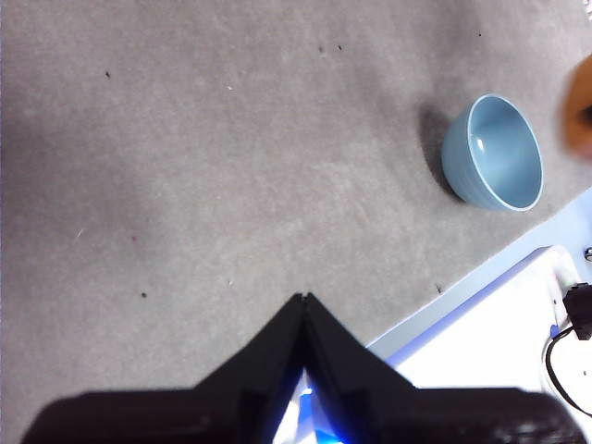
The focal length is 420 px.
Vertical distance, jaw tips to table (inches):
6.8
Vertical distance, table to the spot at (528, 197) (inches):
2.0
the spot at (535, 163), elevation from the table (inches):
2.0
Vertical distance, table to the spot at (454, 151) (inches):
1.4
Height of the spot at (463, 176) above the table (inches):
1.4
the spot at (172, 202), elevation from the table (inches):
0.0
